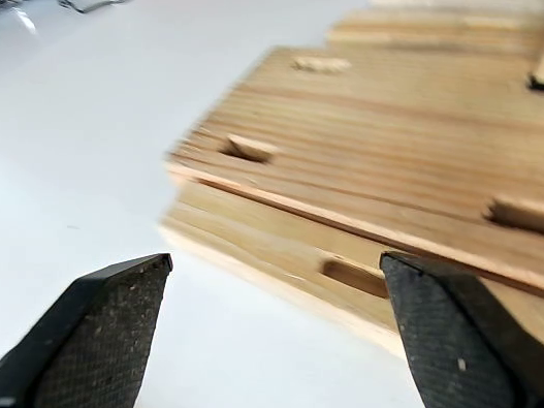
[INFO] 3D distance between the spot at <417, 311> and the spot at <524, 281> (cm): 7
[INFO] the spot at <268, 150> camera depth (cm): 19
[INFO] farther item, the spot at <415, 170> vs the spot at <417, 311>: spot at <415, 170>
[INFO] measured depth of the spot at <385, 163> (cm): 16
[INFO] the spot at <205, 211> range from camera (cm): 18
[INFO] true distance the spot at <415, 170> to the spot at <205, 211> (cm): 11
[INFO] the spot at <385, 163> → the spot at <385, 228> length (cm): 4
